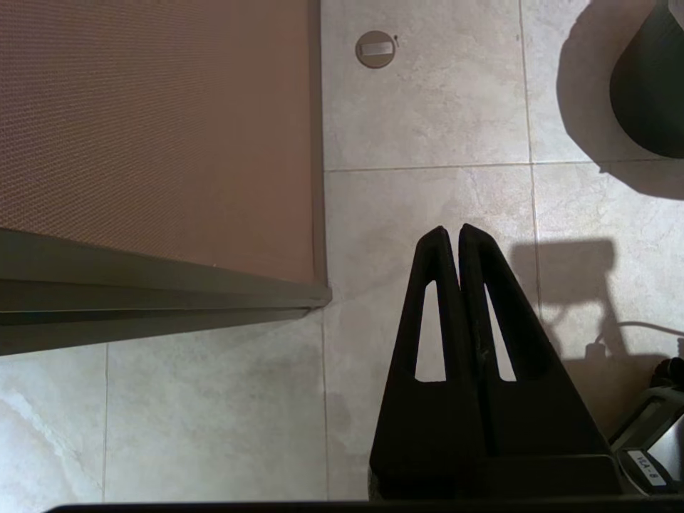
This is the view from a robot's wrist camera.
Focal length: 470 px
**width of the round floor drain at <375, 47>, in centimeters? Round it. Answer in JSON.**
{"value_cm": 6}

